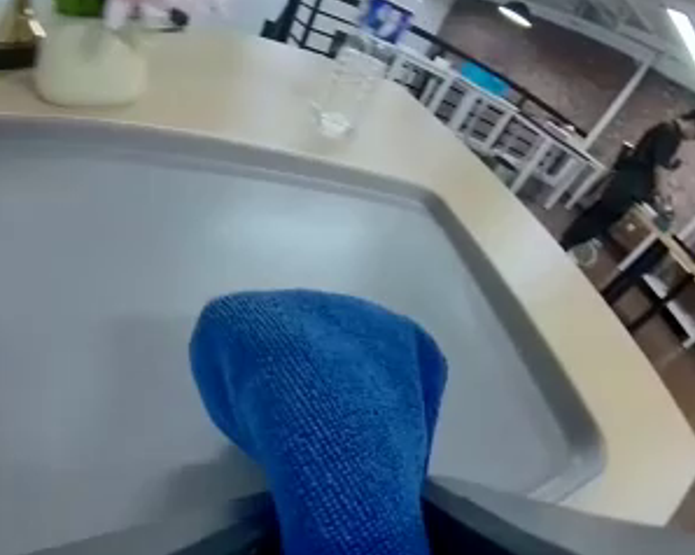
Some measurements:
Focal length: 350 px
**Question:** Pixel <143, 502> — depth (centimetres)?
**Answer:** 9.0 cm

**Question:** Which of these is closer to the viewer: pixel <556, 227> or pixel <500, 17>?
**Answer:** pixel <556, 227>

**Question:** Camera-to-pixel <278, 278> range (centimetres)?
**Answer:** 18.4 cm

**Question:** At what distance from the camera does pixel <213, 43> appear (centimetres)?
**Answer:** 56.4 cm

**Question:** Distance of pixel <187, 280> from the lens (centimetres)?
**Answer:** 15.9 cm

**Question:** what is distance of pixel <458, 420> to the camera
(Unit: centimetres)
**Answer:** 16.1 cm

